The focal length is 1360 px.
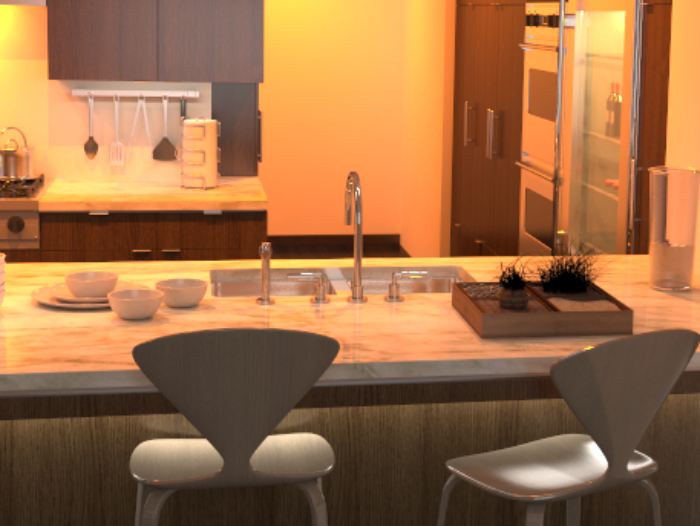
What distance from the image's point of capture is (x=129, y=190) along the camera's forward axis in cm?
587

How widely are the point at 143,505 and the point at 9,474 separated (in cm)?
32

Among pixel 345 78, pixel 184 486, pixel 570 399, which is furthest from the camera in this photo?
pixel 345 78

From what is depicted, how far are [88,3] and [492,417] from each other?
122 inches

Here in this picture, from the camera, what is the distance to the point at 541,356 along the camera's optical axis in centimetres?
313

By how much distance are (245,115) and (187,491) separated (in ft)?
10.5

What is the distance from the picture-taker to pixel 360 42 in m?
9.73

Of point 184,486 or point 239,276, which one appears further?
point 239,276

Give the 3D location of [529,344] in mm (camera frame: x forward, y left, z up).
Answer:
(3245, -429, -195)

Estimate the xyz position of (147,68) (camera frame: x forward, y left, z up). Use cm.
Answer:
(583, 85, 82)

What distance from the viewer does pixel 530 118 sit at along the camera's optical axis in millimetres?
6322

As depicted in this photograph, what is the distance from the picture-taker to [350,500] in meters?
3.46

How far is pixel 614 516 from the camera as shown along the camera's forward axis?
3.55 m

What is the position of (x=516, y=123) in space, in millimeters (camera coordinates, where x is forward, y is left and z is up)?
(6637, -821, 687)

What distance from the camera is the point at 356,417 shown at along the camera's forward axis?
342cm

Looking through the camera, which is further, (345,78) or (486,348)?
(345,78)

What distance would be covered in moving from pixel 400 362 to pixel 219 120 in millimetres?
3440

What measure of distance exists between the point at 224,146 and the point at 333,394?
135 inches

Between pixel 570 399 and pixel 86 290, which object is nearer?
pixel 570 399

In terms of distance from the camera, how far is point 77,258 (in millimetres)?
5608

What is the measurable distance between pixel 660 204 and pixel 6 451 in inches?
73.0

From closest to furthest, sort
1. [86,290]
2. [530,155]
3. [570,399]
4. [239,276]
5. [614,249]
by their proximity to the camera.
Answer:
[570,399] < [86,290] < [239,276] < [614,249] < [530,155]

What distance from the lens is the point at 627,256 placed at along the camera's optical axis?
14.5ft
